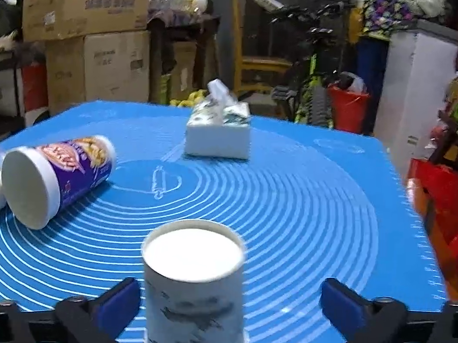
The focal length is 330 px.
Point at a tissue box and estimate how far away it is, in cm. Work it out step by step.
Pixel: (208, 138)
Edges: (186, 126), (250, 131)
Apparent size = sqrt((250 - 186)^2 + (131 - 126)^2) = 64 px
Actual size: about 8.8 cm
Depth = focal length * actual size / apparent size = 330 * 8.8 / 64 = 45.4 cm
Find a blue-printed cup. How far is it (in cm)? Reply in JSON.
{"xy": [44, 178], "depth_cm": 25.2}
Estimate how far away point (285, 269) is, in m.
0.269
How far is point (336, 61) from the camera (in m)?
2.482
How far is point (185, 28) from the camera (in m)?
1.544
